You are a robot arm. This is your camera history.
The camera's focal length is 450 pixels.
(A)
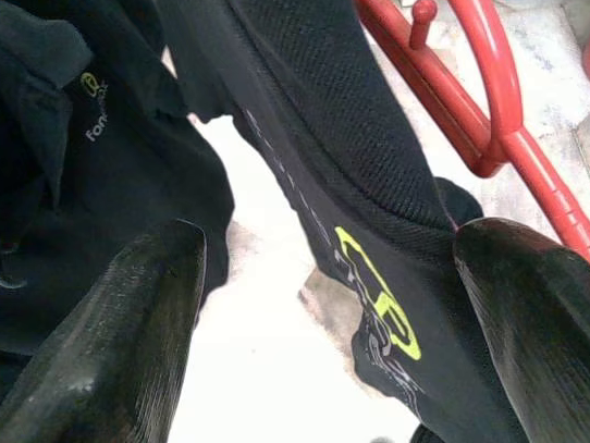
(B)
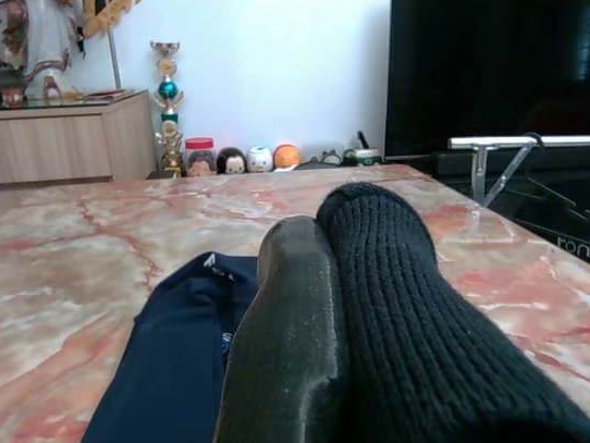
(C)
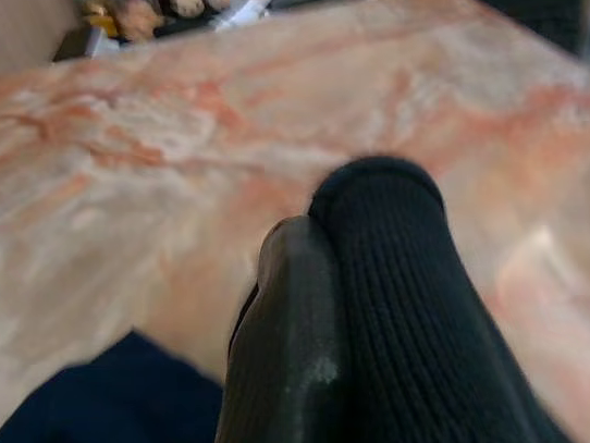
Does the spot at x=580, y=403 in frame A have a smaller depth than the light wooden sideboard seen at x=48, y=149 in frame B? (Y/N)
Y
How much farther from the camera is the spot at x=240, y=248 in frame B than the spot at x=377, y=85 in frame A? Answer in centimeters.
54.3
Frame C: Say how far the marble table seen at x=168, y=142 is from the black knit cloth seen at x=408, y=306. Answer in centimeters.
42.2
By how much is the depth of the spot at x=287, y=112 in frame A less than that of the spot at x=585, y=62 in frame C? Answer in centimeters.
38.2
